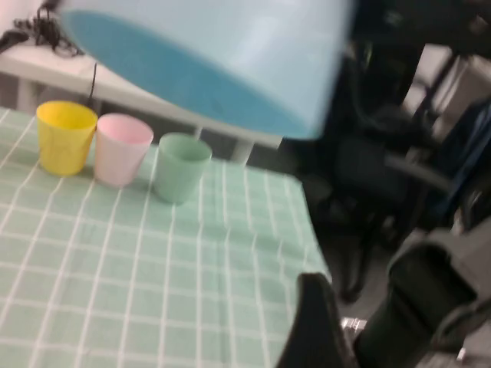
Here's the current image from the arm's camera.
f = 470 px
Tell me how wide the pink cup seen at <125, 137> is. (Unit: m) Round it. Answer: 0.06 metres
Measure longest side of the yellow cup seen at <67, 123>. (Unit: m) Round it. Answer: 0.10 metres
Please estimate the real-world length of the pink cup seen at <125, 137>, taking its longest visible dimension. (Unit: m) Round it. Answer: 0.11 metres
